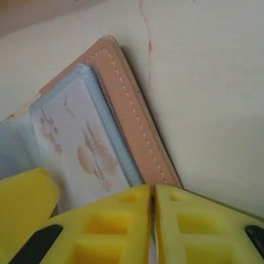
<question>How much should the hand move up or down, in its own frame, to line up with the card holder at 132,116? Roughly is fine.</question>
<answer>up: 3cm</answer>
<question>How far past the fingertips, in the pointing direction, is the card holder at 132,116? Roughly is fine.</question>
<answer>1cm</answer>
